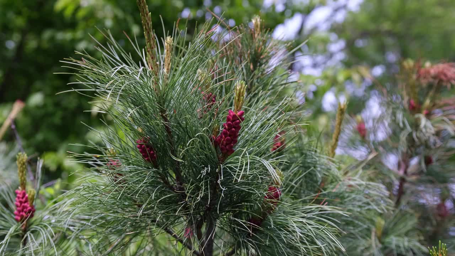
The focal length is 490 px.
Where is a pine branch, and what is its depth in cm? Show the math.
Location: (172, 149)
Edges: (162, 107), (182, 190)
Apparent size = √((182 - 162)² + (190 - 107)²) = 85 px
Real size ≈ 8.4 cm
Depth = focal length × real size / apparent size = 490 × 8.4 / 85 = 48.4 cm
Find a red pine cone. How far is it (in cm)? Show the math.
Location: (230, 132)
Edges: (222, 153), (239, 111)
Apparent size = √((239 - 222)² + (153 - 111)²) = 45 px
Real size ≈ 4.2 cm
Depth = focal length × real size / apparent size = 490 × 4.2 / 45 = 45.7 cm
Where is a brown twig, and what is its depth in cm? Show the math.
Location: (401, 180)
Edges: (397, 206), (405, 159)
Apparent size = √((405 - 397)² + (206 - 159)²) = 48 px
Real size ≈ 7.8 cm
Depth = focal length × real size / apparent size = 490 × 7.8 / 48 = 79.6 cm
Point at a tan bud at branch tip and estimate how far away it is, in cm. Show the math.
Location: (337, 128)
Edges: (331, 156), (343, 103)
Apparent size = √((343 - 331)² + (156 - 103)²) = 54 px
Real size ≈ 6.8 cm
Depth = focal length × real size / apparent size = 490 × 6.8 / 54 = 61.7 cm
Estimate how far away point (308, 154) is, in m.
0.608
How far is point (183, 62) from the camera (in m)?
0.476
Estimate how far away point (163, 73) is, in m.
0.482
